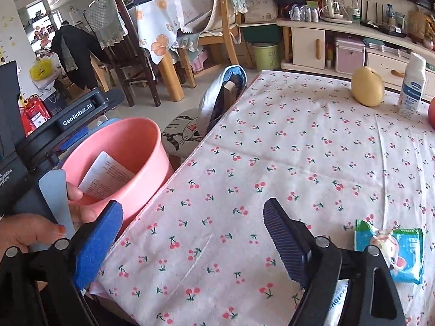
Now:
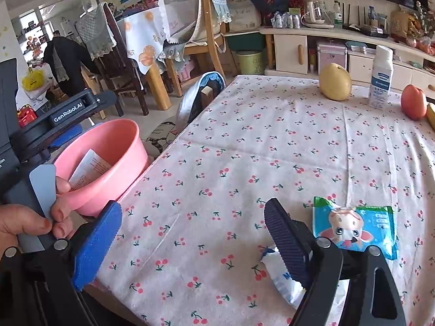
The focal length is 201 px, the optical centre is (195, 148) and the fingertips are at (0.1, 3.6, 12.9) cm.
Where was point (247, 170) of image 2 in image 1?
[285, 185]
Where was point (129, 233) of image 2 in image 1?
[154, 256]
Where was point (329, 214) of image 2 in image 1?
[370, 240]
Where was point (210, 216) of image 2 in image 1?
[247, 239]
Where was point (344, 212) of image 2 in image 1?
[383, 237]
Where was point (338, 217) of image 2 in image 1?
[378, 243]
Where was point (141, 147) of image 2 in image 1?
[162, 152]
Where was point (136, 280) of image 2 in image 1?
[164, 310]
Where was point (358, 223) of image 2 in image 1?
[395, 249]
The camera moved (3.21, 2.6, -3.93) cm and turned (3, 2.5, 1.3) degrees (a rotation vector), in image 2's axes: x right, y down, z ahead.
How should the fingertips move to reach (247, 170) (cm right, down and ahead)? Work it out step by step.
In image 1: (285, 185)
Lens distortion: too large to triangulate
Depth by eye ≈ 27.5 cm
Right of the camera ≈ 7.4 cm
Down from the camera ≈ 3.1 cm
From the fingertips = (right, down, depth) - fingertips = (7.4, 3.1, 27.5) - (0.1, 3.6, 12.9) = (7.3, -0.5, 14.6) cm
Is that point where the fingertips would close? no
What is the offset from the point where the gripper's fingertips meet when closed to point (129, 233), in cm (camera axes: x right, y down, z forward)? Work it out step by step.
In image 1: (154, 256)
Lens distortion: too large to triangulate
Depth by eye ≈ 23.9 cm
Right of the camera ≈ -8.6 cm
Down from the camera ≈ 11.3 cm
From the fingertips = (right, down, depth) - fingertips = (-8.6, 11.3, 23.9) - (0.1, 3.6, 12.9) = (-8.7, 7.7, 11.0) cm
Is that point where the fingertips would close? no
